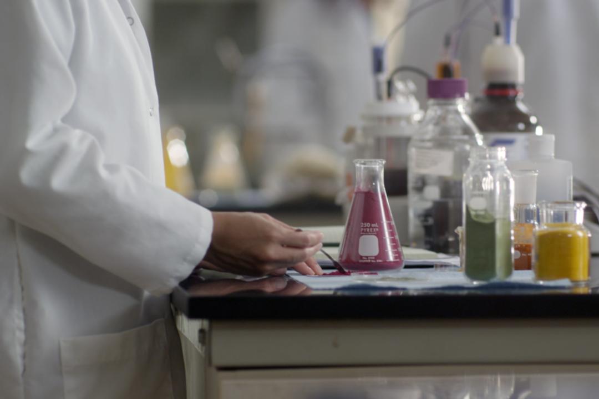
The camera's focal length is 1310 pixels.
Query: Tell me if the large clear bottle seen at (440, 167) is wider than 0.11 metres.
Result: no
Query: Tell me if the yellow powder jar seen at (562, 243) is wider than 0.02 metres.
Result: yes
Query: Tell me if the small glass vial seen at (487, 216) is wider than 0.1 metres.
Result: no
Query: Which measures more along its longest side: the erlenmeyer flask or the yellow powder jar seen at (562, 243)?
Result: the erlenmeyer flask
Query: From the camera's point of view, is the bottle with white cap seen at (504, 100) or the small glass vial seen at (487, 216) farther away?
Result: the bottle with white cap
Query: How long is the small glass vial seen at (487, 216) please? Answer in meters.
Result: 0.14 metres
